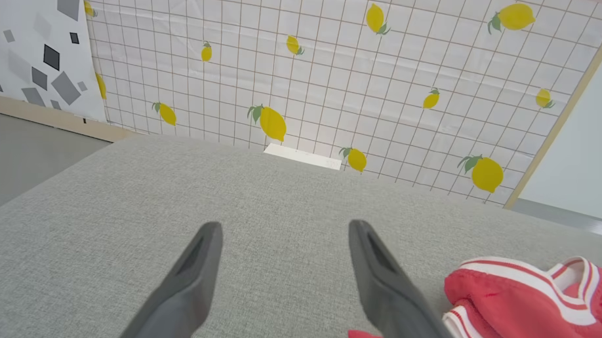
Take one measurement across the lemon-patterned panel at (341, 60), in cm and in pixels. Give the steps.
Real size ≈ 120.3 cm
Endpoints: (93, 9), (564, 106)
Size in pixels = √((564 − 93)² + (106 − 9)²) = 481 px
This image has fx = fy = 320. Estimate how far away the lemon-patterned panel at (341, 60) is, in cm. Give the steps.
Depth = focal length × real size ÷ size in pixels = 320 × 120.3 ÷ 481 = 80.0 cm
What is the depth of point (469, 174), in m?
0.83
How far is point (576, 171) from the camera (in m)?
0.92
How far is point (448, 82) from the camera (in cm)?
73.3
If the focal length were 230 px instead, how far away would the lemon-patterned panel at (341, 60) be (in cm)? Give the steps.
Depth = focal length × real size ÷ size in pixels = 230 × 120.3 ÷ 481 = 57.5 cm
